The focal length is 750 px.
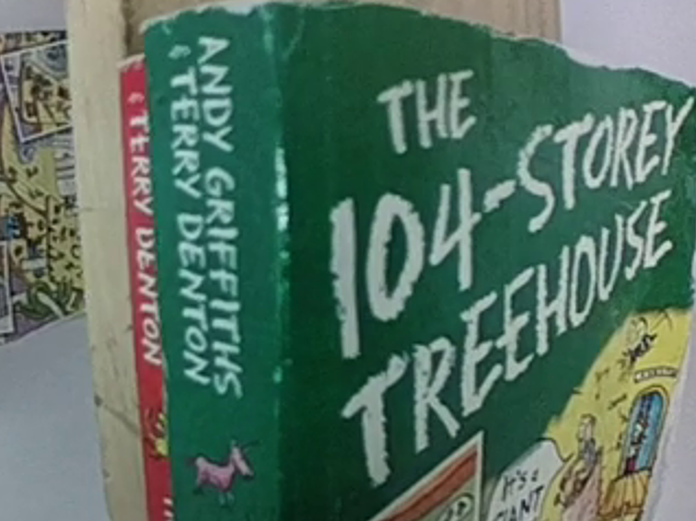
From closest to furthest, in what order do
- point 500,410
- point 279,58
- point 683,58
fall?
point 279,58
point 500,410
point 683,58

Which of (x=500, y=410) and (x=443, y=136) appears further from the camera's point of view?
(x=500, y=410)

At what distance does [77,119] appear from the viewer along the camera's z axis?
0.11 meters

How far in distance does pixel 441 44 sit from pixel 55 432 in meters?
0.32

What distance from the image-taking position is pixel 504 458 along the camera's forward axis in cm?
11.5

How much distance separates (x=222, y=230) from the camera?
0.08m

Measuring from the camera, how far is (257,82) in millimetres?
73

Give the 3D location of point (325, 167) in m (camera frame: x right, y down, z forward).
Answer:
(-0.002, -0.010, 0.077)

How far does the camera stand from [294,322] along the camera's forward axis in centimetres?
7.7

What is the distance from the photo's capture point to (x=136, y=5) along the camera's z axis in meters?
0.10

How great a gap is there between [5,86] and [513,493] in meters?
0.26

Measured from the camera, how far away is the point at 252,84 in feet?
0.24

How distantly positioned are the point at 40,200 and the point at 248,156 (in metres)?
0.26

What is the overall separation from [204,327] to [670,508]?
1.366 feet

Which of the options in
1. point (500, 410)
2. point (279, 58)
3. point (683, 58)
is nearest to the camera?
point (279, 58)

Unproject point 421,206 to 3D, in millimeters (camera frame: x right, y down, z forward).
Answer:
(9, -6, 89)

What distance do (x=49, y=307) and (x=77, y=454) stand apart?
93mm

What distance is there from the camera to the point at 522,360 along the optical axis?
114 mm

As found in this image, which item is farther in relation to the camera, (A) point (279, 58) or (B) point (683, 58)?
(B) point (683, 58)

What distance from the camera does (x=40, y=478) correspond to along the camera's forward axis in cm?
33.7

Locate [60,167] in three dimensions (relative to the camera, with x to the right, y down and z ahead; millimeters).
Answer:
(-124, -43, 310)

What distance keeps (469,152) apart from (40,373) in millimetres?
296
